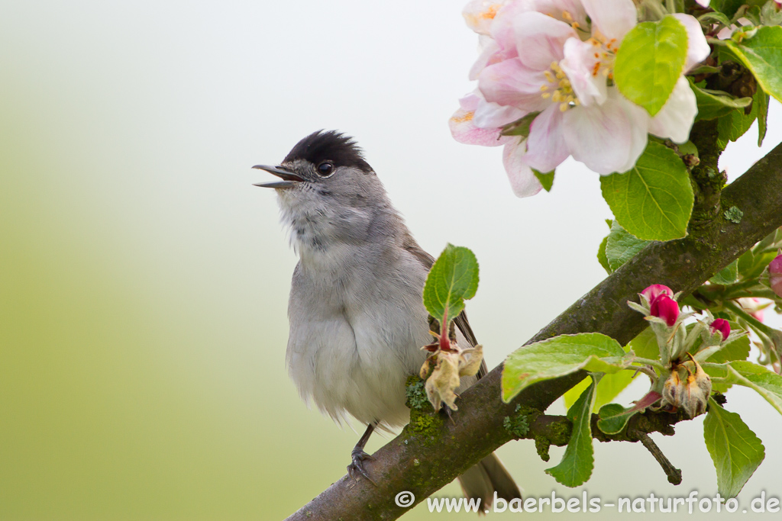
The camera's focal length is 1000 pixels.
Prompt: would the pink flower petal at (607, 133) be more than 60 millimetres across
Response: no

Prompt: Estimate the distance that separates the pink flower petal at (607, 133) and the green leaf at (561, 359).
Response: ~68 millimetres

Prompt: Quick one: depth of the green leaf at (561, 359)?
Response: ~299 millimetres

